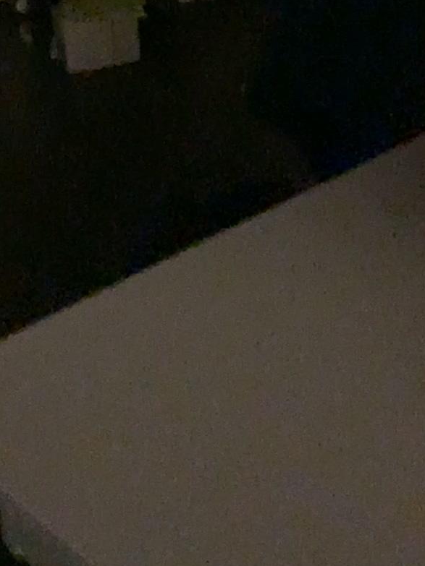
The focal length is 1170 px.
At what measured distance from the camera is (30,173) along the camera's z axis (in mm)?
3603

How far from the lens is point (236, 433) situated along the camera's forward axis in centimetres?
126

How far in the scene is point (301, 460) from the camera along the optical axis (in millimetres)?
1214

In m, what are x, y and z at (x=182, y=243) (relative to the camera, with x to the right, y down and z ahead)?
(-0.06, -0.08, 2.47)

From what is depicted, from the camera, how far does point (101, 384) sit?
4.40 ft

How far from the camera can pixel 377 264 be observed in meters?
1.55

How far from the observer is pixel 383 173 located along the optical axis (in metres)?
1.80

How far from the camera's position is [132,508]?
3.81 feet

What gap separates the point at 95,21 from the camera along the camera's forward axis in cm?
452

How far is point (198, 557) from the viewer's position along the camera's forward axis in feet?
3.63
